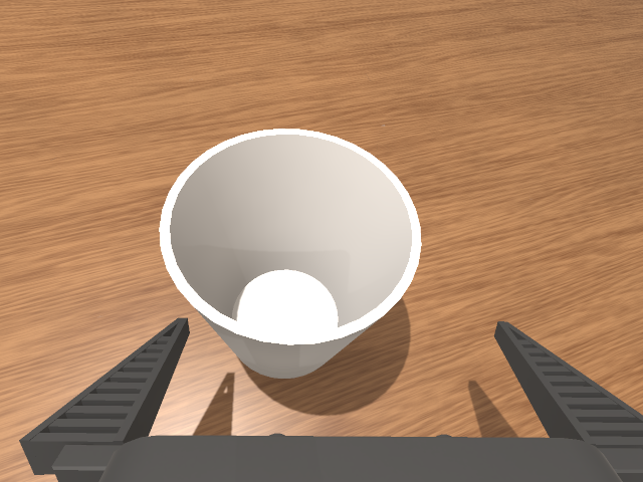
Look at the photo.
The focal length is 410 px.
### How far does the point at (193, 183) lie from the point of view of this shot? Reply in plain English.
The distance between the camera and the point at (193, 183) comes out to 0.138m.

### The point at (67, 113) nearer to the lens than the cup at pixel (289, 245)?
no

### Can you tell how far the point at (591, 261) is from the camera? Reply in plain English.
The distance between the camera and the point at (591, 261) comes out to 0.245m.

### Please give distance of the cup at pixel (289, 245) from the point at (371, 216). Reply in plain English.
The distance separating the cup at pixel (289, 245) and the point at (371, 216) is roughly 0.054m.

### In this picture, how far from the camera is the point at (342, 408)? Reply in plain English.
The camera is separated from the point at (342, 408) by 0.184m.

### I need the actual distance from the point at (89, 101) to the point at (591, 261), not the on-screen one. Reply in plain English.
The segment joining the point at (89, 101) and the point at (591, 261) has a length of 0.335m.

### Say the depth of the point at (89, 101). Reply in plain English.
The distance between the lens and the point at (89, 101) is 0.270m.

